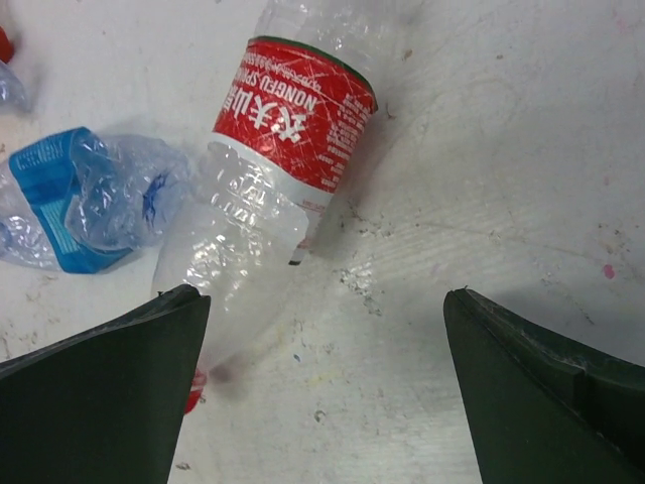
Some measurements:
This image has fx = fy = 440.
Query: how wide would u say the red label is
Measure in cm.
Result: 6.0 centimetres
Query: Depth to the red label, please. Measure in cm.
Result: 17.5 centimetres
